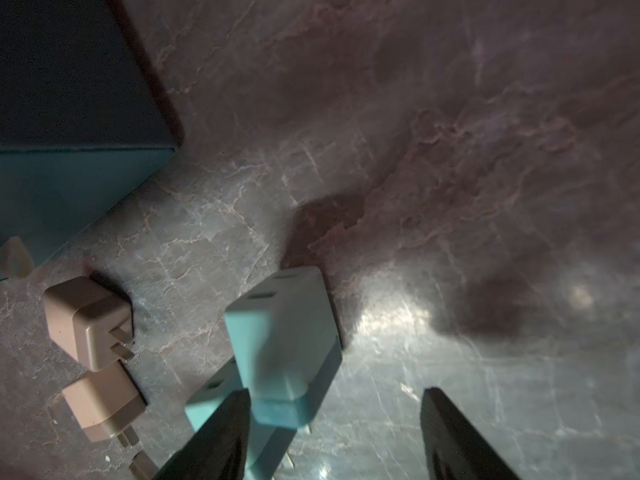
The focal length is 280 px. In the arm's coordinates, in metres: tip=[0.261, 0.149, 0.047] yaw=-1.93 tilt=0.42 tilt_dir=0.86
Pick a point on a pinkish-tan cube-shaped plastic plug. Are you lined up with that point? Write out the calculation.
Pinkish-tan cube-shaped plastic plug: pixel (89, 318)
Going straight down, the gripper lands at: (365, 340)
Offset right in the picture ≈ -0.160 m
Offset up in the picture ≈ -0.013 m, after correcting for the viewing angle (in raw pixels, the point is above the landing spot)
Picture right, in the arm's axes = (cos(yaw), sin(yaw)) = (cos(-1.93), sin(-1.93)) = (-0.352, -0.936)
Picture up, in the arm's axes = (-sin(yaw), cos(yaw)) = (0.936, -0.352)
Move = offset right * picture right + offset up * picture up = -0.160 * (-0.352, -0.936) + (-0.013) * (0.936, -0.352) = (0.044, 0.154) m
Target = tip + move = (0.261, 0.149) + (0.044, 0.154) = (0.305, 0.303) m
Length of the move = sqrt(0.044^2 + 0.154^2) = 0.160 m
Lined up (within 0.02 m)? 0.160 >= 0.02, so no
